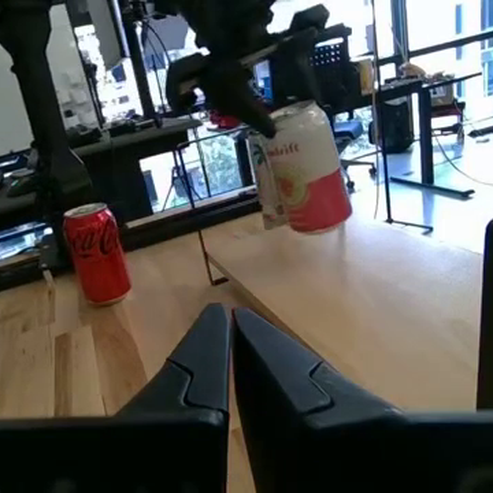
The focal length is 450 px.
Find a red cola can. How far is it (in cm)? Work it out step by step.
Position in the image: (88, 221)
Edge pixels: (83, 205), (111, 302)
Span in pixels = sqrt((111 - 83)^2 + (302 - 205)^2) = 101 px
Physical span: about 12.9 cm
Depth = focal length * physical span / span in pixels = 450 * 12.9 / 101 = 57.5 cm
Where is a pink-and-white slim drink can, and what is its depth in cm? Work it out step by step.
Position in the image: (301, 148)
Edge pixels: (289, 105), (323, 231)
Span in pixels = sqrt((323 - 289)^2 + (231 - 105)^2) = 131 px
Physical span: about 13.3 cm
Depth = focal length * physical span / span in pixels = 450 * 13.3 / 131 = 45.7 cm
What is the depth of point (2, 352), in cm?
52.2
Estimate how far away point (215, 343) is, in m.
0.081
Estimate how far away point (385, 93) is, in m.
2.655
